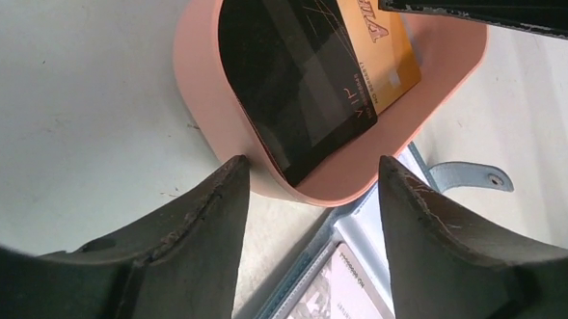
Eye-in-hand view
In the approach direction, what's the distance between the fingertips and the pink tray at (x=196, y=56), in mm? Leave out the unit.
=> 25
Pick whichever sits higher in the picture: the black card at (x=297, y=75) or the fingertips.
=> the black card at (x=297, y=75)
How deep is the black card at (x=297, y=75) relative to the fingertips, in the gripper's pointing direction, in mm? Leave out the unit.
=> 54
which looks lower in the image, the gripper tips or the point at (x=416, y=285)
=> the point at (x=416, y=285)
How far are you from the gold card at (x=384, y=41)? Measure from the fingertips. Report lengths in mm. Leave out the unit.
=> 112
